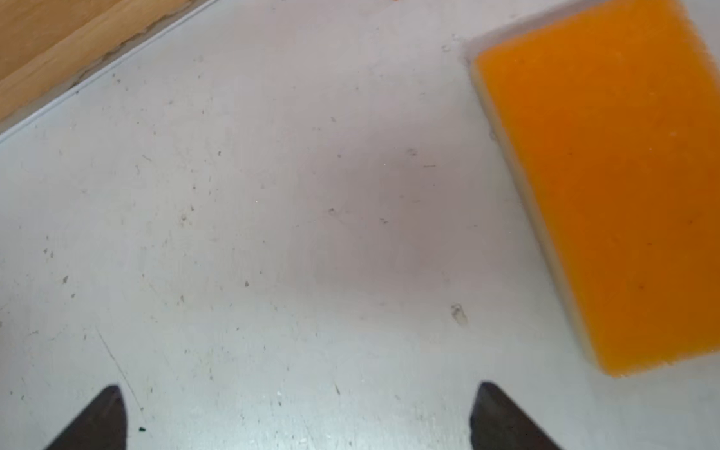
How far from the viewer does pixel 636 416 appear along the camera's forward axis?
0.183m

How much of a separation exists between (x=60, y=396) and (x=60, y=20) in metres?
0.188

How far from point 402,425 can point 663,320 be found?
98 millimetres

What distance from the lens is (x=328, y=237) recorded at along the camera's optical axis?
0.198 metres

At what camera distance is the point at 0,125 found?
21.2cm

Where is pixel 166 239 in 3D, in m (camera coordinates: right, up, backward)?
(-0.098, -0.007, -0.208)

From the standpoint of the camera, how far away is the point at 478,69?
0.177 meters

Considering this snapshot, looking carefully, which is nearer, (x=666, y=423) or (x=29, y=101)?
(x=666, y=423)

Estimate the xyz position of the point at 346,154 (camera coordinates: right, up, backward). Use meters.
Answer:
(-0.007, 0.031, -0.198)

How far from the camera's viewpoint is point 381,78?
19.7 cm

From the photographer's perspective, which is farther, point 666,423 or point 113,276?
point 113,276

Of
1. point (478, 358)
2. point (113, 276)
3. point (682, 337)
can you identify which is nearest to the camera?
point (682, 337)

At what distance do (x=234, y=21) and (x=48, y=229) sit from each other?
14.7 centimetres

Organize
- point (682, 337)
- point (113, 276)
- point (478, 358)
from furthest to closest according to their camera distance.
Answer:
point (113, 276) > point (478, 358) > point (682, 337)

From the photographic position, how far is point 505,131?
0.176 metres

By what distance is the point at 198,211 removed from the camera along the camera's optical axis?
0.677ft

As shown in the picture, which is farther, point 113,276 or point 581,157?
point 113,276

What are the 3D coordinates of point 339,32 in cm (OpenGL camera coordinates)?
(-1.1, 8.7, -20.0)

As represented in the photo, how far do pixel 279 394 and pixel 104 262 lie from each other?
0.109 meters

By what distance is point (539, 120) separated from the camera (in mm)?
173

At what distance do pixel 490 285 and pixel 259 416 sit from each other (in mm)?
112

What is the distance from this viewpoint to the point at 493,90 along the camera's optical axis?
175 millimetres

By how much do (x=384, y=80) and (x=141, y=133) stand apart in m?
0.129
